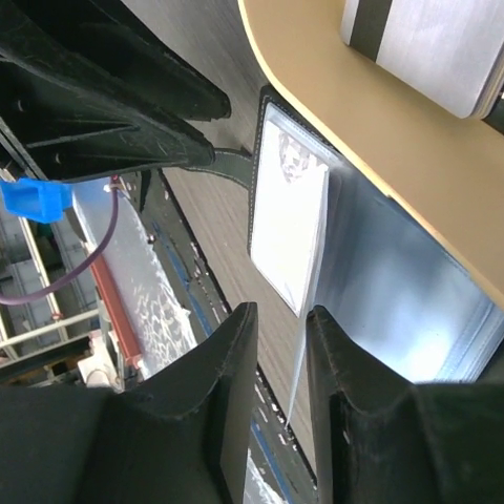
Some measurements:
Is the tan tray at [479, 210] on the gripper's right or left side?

Right.

